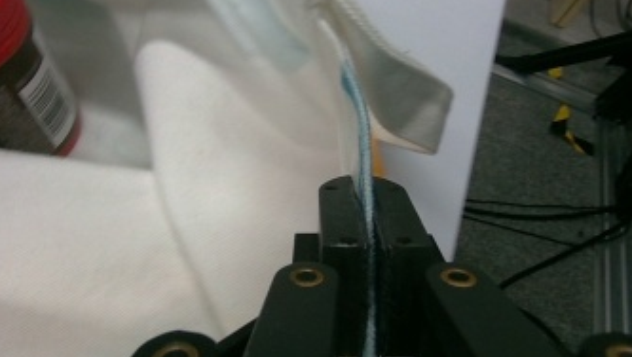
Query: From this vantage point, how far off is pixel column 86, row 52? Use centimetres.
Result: About 21.4 cm from the camera.
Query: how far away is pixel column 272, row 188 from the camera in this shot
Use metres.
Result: Somewhere near 0.142 m.
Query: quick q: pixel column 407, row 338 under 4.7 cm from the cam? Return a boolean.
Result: false
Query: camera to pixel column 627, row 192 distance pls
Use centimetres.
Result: Looks like 100.7 cm.
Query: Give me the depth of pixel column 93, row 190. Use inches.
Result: Pixel column 93, row 190 sits about 5.4 in away.
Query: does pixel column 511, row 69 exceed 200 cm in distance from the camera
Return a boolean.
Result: false
